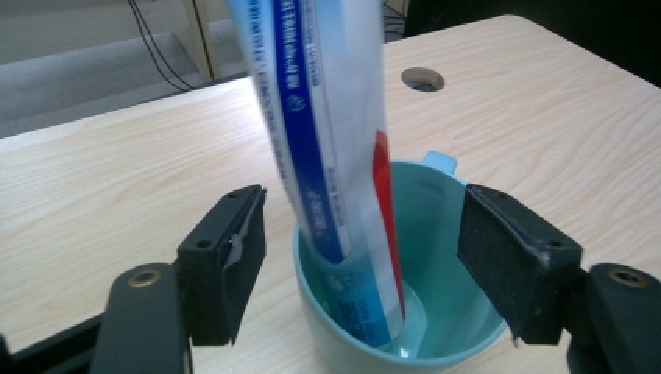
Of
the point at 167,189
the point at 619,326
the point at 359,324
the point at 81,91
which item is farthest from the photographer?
the point at 81,91

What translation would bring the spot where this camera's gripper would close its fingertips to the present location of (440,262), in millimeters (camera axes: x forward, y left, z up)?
(71, -50, -34)

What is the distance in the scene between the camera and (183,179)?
0.898 feet

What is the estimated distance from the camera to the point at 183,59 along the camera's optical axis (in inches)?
58.98

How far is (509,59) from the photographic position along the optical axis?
0.423 metres

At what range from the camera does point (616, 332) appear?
5.2 centimetres

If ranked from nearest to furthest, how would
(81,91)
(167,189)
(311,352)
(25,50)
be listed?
1. (311,352)
2. (167,189)
3. (25,50)
4. (81,91)

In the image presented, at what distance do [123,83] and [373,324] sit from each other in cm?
157.5

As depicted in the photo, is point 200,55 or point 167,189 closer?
point 167,189

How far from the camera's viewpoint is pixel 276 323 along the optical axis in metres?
0.207

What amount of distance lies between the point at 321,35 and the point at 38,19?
53.12 inches

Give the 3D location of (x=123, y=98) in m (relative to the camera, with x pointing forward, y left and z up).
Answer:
(1.310, 0.806, 0.345)

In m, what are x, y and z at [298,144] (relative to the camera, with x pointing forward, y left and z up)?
(0.089, 0.008, 0.011)

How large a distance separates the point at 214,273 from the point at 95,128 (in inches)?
12.24

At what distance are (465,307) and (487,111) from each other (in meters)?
0.255

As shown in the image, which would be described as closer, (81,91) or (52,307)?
(52,307)

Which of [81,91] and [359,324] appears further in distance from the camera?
[81,91]

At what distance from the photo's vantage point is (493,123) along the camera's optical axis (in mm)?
341

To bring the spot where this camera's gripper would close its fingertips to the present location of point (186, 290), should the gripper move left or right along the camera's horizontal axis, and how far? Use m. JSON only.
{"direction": "left", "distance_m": 0.039}

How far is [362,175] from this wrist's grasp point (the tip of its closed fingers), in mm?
18

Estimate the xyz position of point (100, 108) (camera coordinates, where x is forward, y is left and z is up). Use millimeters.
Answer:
(1267, 869, 298)

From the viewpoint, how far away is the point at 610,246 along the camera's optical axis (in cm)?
25.5

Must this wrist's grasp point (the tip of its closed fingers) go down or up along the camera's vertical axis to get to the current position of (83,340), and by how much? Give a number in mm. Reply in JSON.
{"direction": "down", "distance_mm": 20}

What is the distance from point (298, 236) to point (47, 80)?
5.613 ft

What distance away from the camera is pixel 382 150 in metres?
0.100

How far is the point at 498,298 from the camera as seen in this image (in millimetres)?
84

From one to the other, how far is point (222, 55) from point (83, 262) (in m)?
1.448
